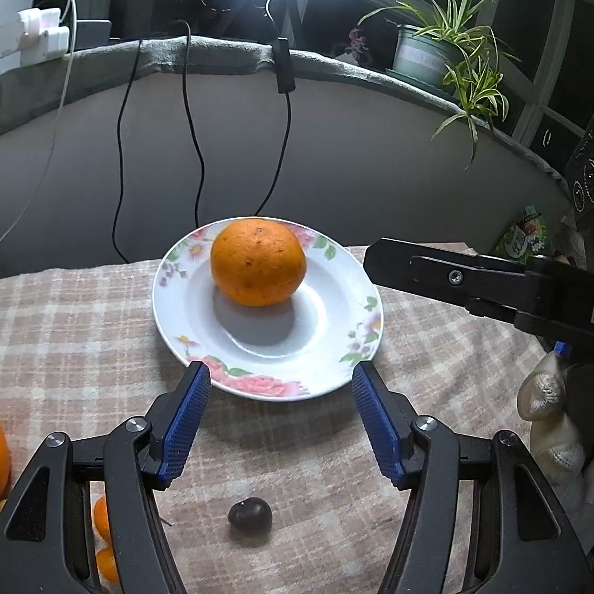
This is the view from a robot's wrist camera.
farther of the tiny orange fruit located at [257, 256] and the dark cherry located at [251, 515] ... tiny orange fruit
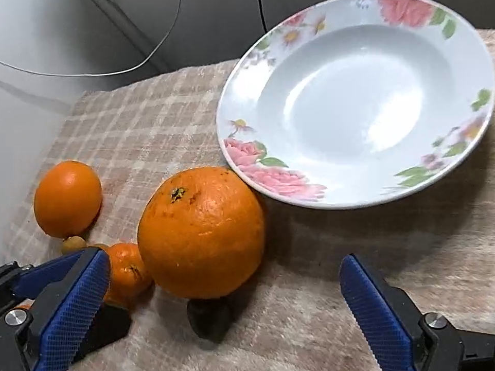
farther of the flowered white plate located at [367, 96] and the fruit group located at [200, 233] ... flowered white plate
